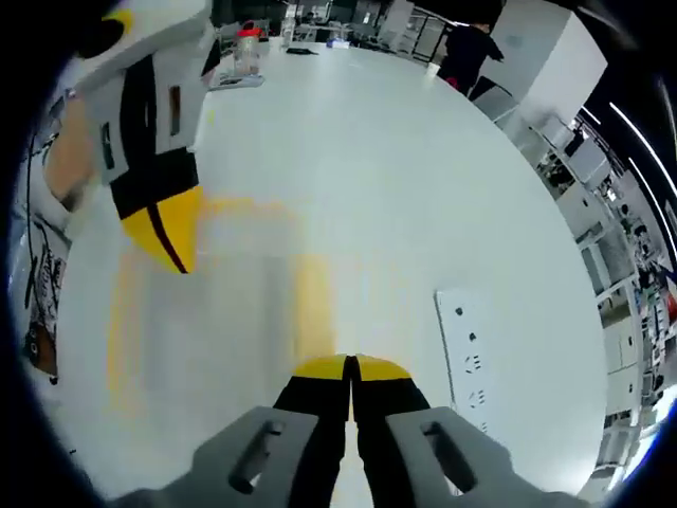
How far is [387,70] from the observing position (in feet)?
2.175

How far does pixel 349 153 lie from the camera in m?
0.296

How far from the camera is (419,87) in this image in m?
0.605

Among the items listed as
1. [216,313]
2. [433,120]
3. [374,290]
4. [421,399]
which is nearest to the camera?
[421,399]

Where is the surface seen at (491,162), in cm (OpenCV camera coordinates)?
(33.2, -22.4, 41.1)

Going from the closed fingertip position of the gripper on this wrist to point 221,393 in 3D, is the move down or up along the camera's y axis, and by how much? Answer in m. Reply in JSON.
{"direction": "down", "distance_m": 0.054}

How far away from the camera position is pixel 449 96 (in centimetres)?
64.9

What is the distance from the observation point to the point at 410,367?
17.6cm

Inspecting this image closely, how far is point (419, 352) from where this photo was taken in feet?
0.604

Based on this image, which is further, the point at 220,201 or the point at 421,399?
the point at 220,201

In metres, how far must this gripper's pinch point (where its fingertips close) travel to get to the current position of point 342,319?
0.061

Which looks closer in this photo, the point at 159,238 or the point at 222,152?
the point at 159,238

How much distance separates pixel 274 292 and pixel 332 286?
5.2cm

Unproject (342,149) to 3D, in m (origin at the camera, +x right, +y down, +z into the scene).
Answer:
(-0.010, -0.157, 0.297)

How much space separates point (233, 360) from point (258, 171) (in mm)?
214

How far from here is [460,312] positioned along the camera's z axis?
0.694ft

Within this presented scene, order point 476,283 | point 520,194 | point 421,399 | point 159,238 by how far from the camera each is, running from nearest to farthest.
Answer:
point 421,399 < point 159,238 < point 476,283 < point 520,194

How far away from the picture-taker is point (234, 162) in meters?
0.249

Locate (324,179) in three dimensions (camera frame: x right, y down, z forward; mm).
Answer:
(-31, -96, 260)

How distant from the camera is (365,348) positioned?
17.8cm

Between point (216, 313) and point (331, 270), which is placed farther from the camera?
point (331, 270)

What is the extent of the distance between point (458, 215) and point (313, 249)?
20.6 centimetres

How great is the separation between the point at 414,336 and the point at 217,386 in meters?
0.179

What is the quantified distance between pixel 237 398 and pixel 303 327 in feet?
0.278

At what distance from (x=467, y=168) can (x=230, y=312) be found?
43.3 cm

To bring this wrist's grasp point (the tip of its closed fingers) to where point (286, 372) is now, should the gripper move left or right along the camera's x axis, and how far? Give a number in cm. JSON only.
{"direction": "left", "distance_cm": 6.1}

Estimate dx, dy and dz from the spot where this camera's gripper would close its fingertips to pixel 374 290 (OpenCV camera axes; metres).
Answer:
(0.013, -0.025, 0.078)
